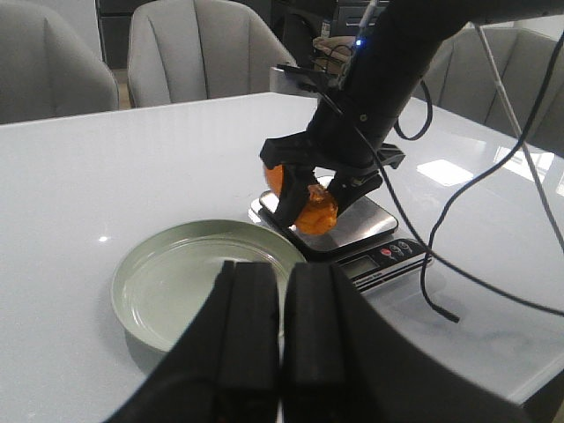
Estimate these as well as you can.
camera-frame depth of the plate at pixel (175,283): 0.450 m.
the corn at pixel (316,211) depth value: 0.410 m.
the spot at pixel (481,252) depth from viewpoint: 0.555 m.
